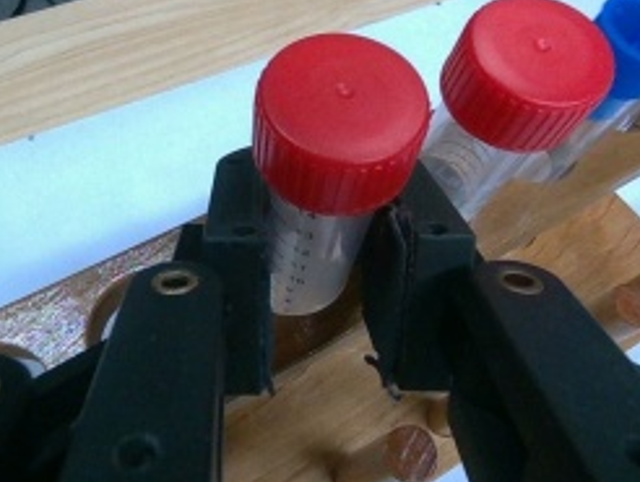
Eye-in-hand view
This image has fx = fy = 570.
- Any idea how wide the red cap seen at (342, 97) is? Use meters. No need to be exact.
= 0.02
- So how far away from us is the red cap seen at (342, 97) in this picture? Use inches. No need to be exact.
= 3
